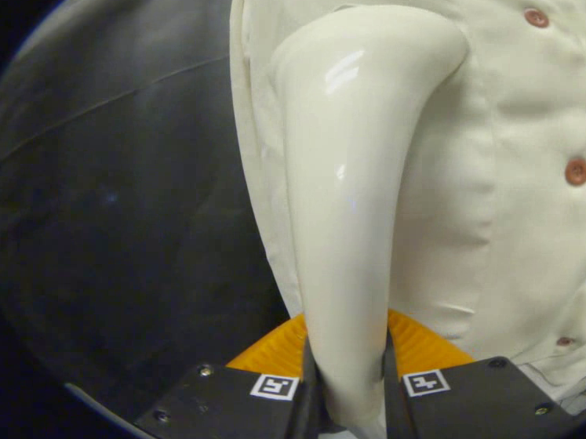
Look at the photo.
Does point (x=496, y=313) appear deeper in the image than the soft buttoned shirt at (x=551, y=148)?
yes

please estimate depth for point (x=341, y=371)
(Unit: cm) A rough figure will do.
Somewhere near 9 cm.

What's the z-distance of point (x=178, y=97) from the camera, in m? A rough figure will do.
Roughly 0.29 m from the viewpoint.

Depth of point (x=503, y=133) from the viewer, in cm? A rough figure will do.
Looks like 9 cm.

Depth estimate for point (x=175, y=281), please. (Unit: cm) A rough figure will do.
Estimated at 32 cm.

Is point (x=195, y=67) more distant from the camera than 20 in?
no

